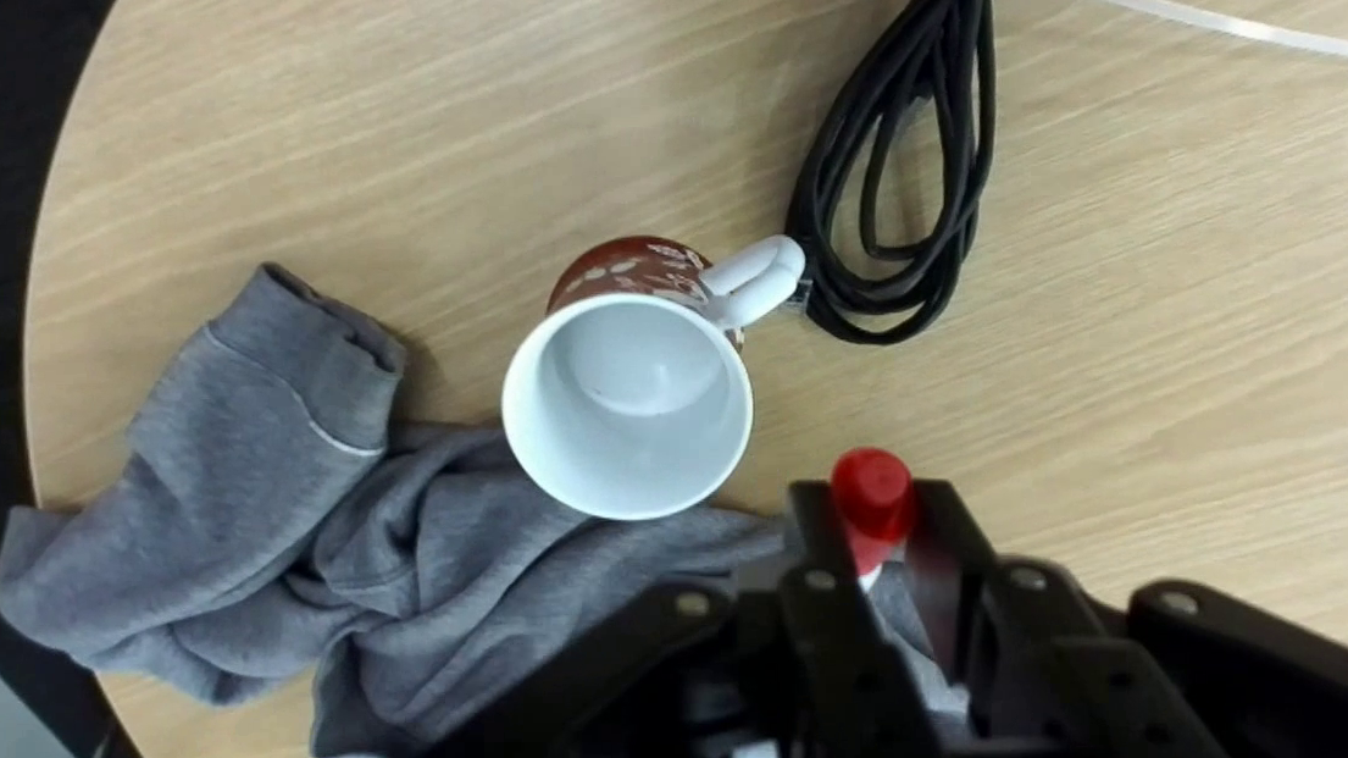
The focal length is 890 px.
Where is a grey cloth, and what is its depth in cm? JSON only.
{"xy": [305, 535], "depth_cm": 41.3}
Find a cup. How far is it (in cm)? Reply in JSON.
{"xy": [626, 380], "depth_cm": 41.4}
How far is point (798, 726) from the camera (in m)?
0.11
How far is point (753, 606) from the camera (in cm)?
12.9
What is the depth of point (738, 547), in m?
0.42
